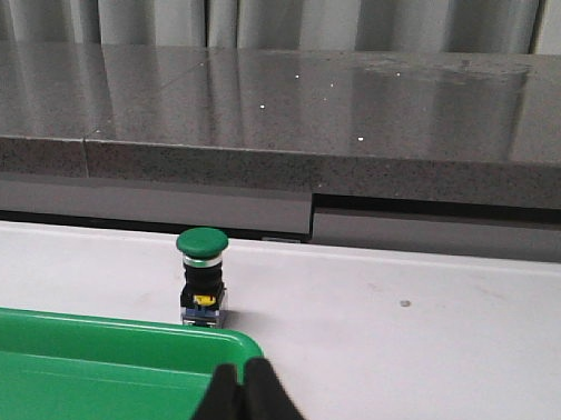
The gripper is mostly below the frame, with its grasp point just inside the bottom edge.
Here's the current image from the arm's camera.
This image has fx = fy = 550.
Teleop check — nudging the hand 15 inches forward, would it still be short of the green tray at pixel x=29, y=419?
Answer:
No.
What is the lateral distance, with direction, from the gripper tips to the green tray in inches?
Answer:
Left: 5.3 inches.
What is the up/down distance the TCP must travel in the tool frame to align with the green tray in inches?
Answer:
Down: 5.8 inches.
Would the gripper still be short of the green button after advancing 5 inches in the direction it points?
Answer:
Yes.
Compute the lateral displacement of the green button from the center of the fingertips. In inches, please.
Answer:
Left: 1.2 inches.
